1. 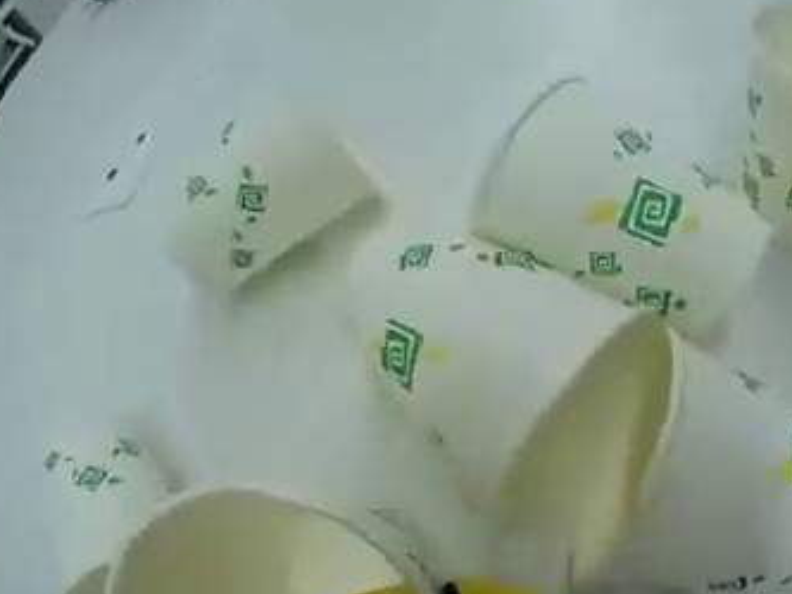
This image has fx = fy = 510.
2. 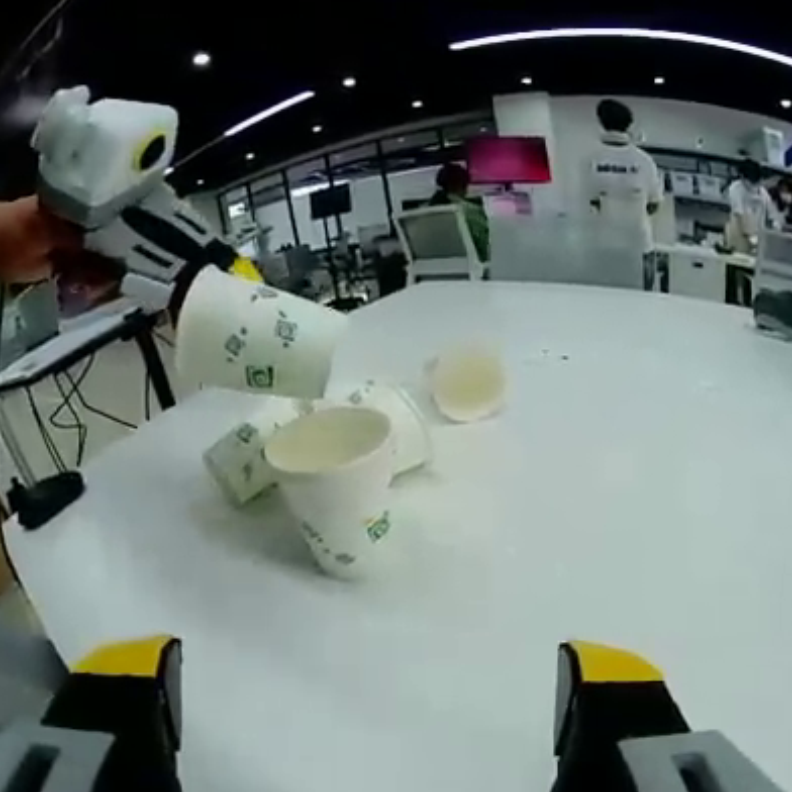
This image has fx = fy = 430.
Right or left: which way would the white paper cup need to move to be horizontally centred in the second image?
right
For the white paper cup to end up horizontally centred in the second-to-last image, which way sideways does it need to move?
left
